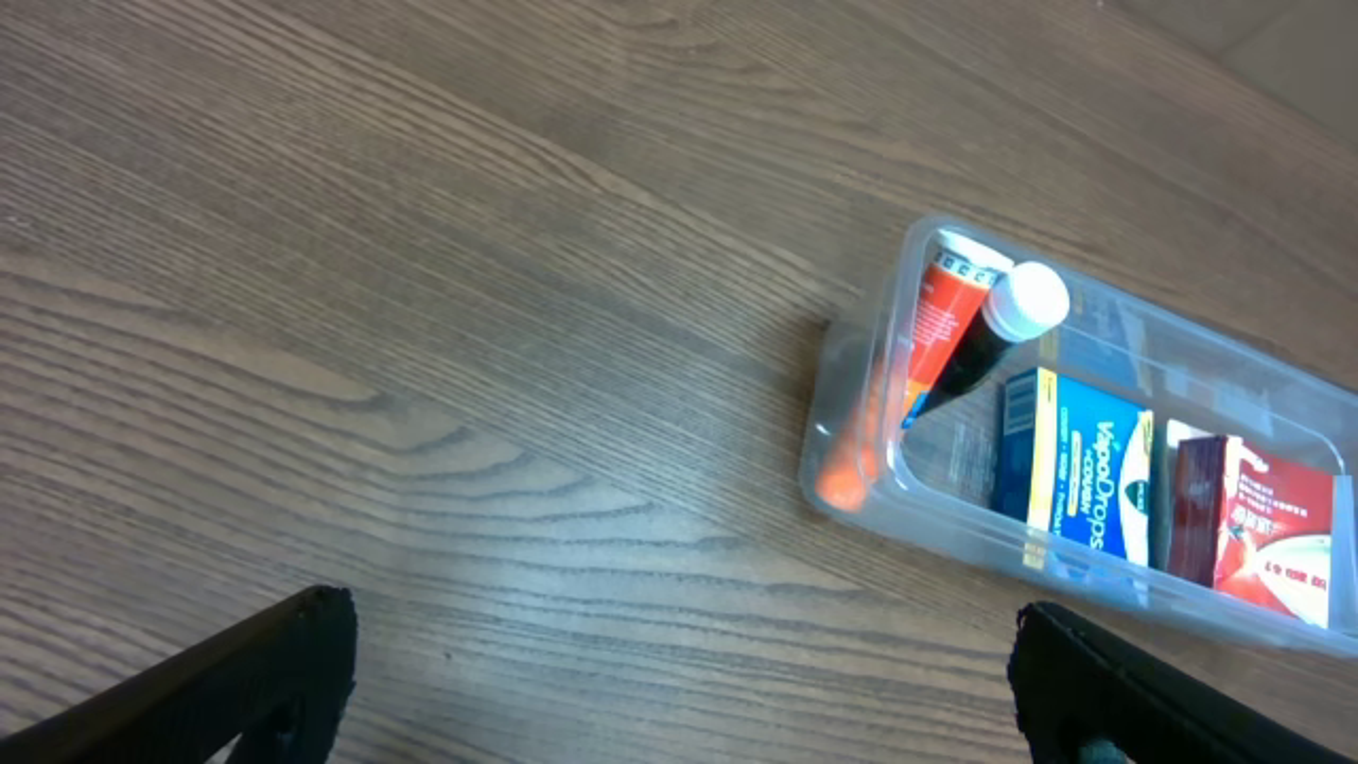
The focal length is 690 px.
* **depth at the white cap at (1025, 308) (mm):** 291
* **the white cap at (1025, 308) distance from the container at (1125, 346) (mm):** 110
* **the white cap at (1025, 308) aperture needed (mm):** 34
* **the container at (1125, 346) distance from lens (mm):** 359
